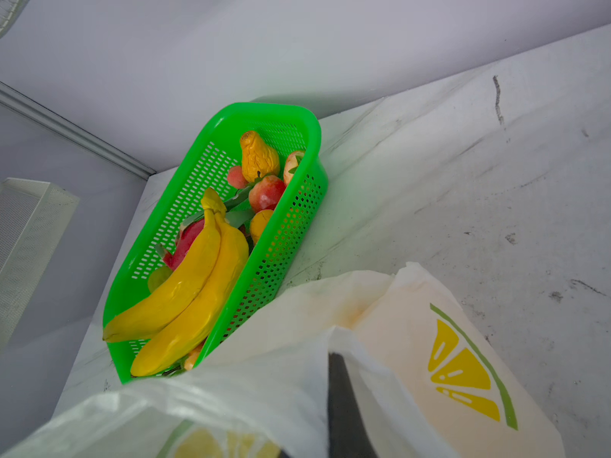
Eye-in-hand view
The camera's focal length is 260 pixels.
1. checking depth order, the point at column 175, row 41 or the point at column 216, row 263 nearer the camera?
Should be the point at column 216, row 263.
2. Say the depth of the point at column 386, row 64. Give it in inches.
Depth: 13.9 inches.
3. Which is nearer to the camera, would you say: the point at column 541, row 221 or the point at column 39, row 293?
The point at column 541, row 221, it seems.
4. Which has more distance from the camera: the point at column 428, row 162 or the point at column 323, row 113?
Farther: the point at column 323, row 113
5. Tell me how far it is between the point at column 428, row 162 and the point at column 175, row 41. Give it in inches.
Straight line: 15.9 inches.
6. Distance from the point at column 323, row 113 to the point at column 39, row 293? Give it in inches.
The distance is about 28.0 inches.
